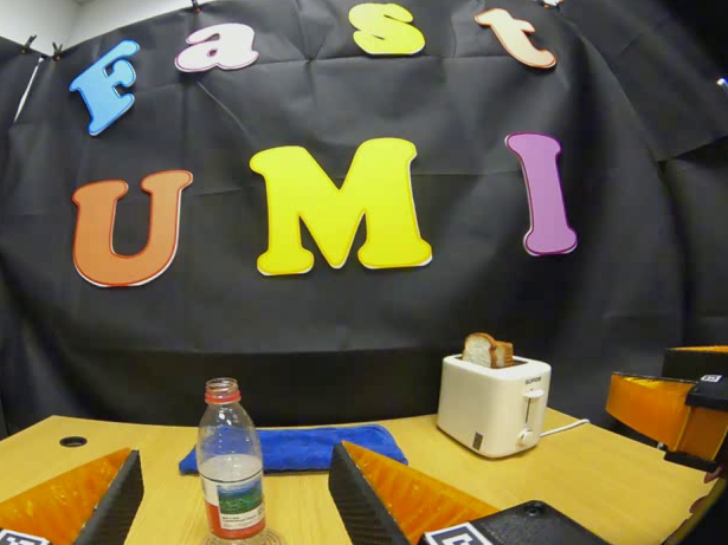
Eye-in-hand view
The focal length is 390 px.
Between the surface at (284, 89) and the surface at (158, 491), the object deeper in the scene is the surface at (284, 89).
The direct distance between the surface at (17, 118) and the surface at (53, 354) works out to 84.0 cm.
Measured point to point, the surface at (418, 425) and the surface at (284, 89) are 84.0 cm apart.
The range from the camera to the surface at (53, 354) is 59.1 cm.
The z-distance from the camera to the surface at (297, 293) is 68.0 cm.
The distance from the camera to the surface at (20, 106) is 69.2 cm.
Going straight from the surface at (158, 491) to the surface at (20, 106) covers 125.2 cm.
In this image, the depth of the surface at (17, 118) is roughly 68.2 cm.
